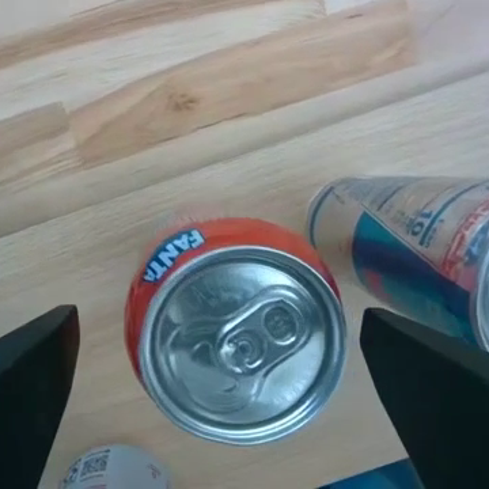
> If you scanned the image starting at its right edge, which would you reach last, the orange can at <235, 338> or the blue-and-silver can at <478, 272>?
the orange can
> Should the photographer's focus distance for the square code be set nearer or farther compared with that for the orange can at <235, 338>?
farther
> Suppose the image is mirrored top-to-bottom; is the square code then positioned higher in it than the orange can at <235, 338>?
yes
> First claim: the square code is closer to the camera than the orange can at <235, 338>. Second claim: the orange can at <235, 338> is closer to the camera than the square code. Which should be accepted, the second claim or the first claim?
the second claim
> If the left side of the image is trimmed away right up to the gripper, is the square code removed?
yes
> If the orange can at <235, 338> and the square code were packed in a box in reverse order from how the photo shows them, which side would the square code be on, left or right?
right
